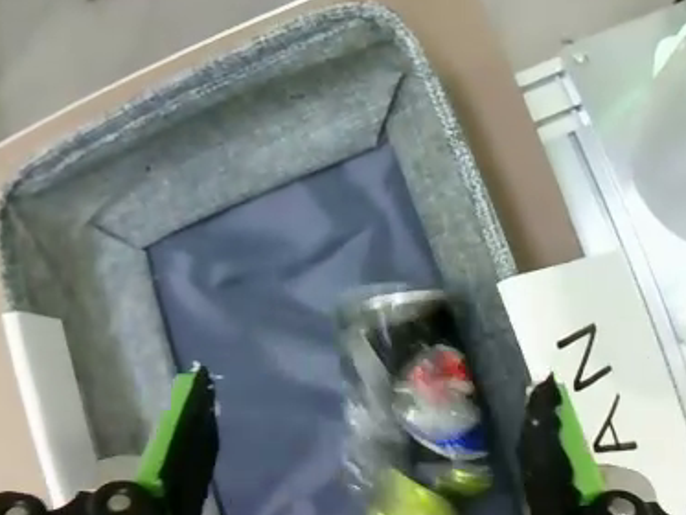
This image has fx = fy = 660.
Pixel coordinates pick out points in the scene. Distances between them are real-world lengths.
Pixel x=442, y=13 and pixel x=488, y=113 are 6.5 cm apart.
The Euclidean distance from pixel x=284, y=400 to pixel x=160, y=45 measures 114.0 cm.
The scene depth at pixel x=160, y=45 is 128.9 cm.
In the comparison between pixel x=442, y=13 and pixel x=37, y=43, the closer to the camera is pixel x=442, y=13.
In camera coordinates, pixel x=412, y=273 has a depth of 32.4 cm.
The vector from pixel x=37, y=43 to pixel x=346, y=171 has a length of 133.4 cm.
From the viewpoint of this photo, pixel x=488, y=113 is 33.9 cm away.
